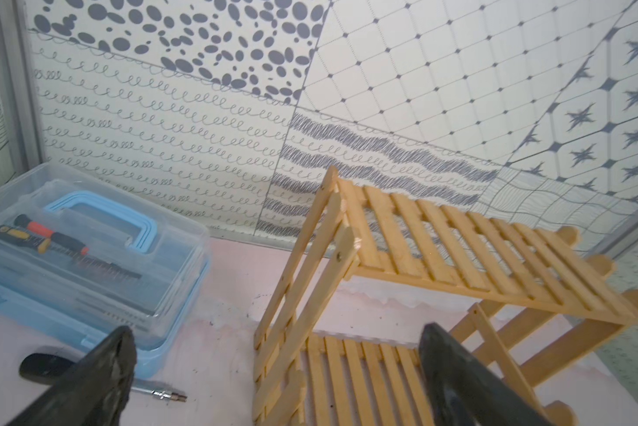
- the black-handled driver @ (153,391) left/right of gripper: left
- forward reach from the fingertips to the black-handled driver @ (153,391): 0.135 meters
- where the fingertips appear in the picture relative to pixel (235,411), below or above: above
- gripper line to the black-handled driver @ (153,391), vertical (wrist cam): down by 0.275 meters
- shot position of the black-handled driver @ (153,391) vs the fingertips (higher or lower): lower
